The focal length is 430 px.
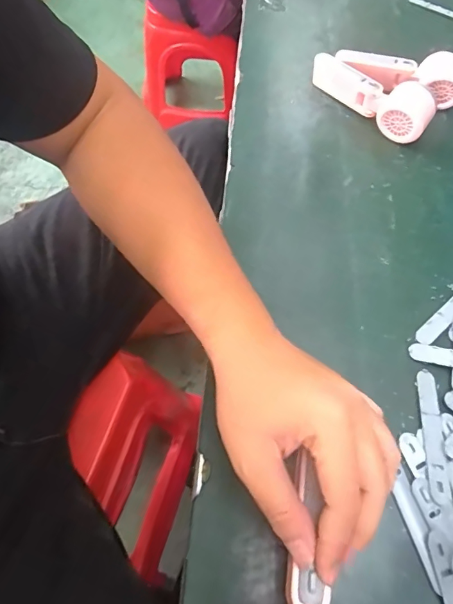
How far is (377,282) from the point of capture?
16.04 inches

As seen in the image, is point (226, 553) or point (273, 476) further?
point (226, 553)

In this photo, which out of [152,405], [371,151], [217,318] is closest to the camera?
[217,318]

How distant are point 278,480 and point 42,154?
30.6 cm

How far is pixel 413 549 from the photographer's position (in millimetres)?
323

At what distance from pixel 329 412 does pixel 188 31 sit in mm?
1203

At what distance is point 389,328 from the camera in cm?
38.9

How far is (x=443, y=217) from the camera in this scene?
0.44 m

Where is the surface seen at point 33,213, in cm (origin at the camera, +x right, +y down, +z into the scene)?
(-21.6, -11.0, 52.7)

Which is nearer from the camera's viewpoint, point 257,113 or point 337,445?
point 337,445

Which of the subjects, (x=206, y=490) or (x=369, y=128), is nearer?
(x=206, y=490)

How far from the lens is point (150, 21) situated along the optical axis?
1140 millimetres

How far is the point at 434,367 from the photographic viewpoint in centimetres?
36.8

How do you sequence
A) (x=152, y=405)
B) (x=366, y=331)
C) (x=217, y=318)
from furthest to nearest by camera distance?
(x=152, y=405) > (x=366, y=331) > (x=217, y=318)

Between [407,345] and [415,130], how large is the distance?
0.26 m

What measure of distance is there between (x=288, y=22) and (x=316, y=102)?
0.628 ft

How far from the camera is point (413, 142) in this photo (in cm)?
47.3

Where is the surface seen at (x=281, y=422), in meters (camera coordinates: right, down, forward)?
(0.036, 0.067, 0.275)

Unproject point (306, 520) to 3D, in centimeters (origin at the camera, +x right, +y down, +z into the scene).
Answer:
(5.1, 12.3, 28.1)

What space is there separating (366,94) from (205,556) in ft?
1.55

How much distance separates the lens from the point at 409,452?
0.34 metres

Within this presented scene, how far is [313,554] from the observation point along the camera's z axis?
0.28m

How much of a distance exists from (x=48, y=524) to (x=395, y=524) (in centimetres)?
28.8
